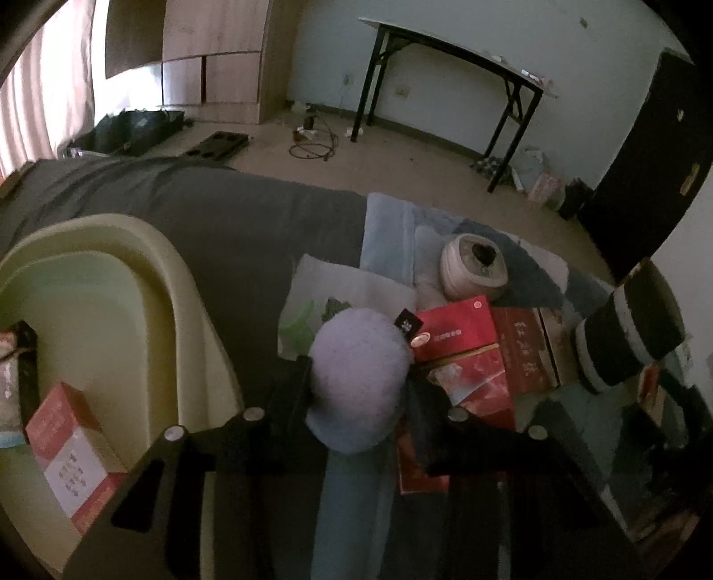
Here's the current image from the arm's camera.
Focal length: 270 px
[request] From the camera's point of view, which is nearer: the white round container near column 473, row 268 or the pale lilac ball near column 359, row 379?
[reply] The pale lilac ball
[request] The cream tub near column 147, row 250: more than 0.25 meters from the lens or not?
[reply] Nope
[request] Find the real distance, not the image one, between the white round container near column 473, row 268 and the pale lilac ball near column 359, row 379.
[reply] 0.11 meters
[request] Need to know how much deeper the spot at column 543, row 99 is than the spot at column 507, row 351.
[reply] 0.98 meters
